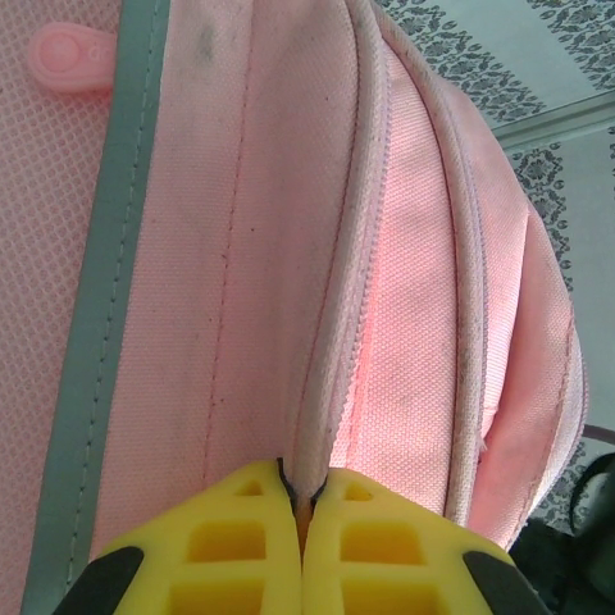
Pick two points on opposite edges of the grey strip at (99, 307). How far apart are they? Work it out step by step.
Actual size ≈ 1.1 cm
Edge pixels: (75, 303), (126, 312)
Size in the image = √((126 − 75)² + (312 − 303)²) = 52 px
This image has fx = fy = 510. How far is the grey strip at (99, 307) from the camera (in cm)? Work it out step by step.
Depth = focal length × actual size ÷ size in the image = 510 × 1.1 ÷ 52 = 10.8 cm
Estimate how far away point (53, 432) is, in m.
0.108
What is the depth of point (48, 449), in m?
0.107
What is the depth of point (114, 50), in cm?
11.9
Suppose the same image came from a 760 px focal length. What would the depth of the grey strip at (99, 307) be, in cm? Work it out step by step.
Depth = focal length × actual size ÷ size in the image = 760 × 1.1 ÷ 52 = 16.1 cm
